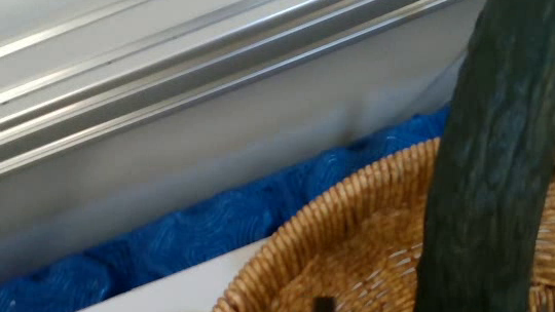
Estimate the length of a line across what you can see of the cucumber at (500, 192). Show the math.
Actual span ≈ 3.4 cm
Endpoints: (431, 181), (545, 200)
Apparent span = √((545 - 431)² + (200 - 181)²) = 116 px
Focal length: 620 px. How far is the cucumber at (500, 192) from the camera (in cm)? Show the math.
Depth = focal length · actual span / apparent span = 620 · 3.4 / 116 = 18.2 cm
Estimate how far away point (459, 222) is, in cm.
18.8
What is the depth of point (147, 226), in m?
0.55
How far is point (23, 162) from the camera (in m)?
0.38
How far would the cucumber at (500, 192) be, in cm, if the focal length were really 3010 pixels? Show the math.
Depth = focal length · actual span / apparent span = 3010 · 3.4 / 116 = 88.2 cm
